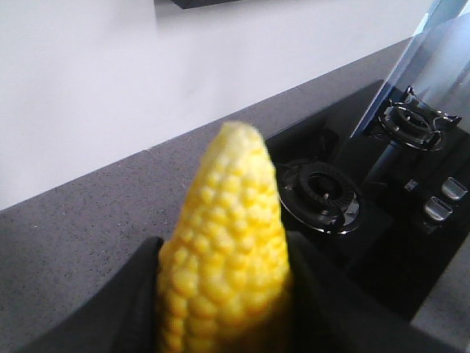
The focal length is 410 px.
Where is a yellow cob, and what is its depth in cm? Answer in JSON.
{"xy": [225, 277], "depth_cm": 9.3}
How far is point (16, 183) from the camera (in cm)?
58.5
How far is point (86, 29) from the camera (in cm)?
50.8
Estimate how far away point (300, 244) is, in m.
0.107
